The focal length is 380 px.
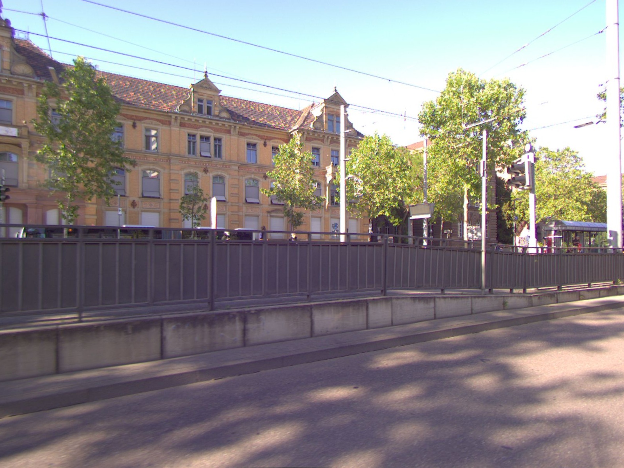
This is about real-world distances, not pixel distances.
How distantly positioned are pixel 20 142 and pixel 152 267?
3331 cm

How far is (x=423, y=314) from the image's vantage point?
21.3ft

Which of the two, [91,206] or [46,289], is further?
[91,206]

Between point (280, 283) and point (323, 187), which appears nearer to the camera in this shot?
point (280, 283)

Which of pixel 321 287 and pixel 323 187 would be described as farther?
pixel 323 187

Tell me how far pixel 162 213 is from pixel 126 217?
3.38m

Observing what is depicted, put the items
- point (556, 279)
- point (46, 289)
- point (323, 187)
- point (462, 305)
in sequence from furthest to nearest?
point (323, 187)
point (556, 279)
point (462, 305)
point (46, 289)

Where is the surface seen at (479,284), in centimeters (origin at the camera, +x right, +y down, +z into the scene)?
(318, 93, 752)

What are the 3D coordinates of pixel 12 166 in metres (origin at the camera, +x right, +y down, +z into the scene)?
(-24.18, -5.23, 29.75)

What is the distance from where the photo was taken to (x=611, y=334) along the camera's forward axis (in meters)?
6.16

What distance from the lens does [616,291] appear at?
33.1 feet

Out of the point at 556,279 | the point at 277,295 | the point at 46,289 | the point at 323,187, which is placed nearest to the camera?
the point at 46,289

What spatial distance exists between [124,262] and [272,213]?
1618 inches

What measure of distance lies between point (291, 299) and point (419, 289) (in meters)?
2.83

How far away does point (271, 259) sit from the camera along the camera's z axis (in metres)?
5.14

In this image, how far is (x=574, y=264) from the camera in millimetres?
9690

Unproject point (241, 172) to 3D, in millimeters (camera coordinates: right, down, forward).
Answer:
(-7926, -6616, 42876)

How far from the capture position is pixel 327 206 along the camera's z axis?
46900 millimetres

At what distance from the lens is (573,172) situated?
5265cm

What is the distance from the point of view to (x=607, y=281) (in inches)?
407

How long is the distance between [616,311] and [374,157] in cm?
2635

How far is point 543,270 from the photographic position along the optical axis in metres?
8.92

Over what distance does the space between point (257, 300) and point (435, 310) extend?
3.24 metres
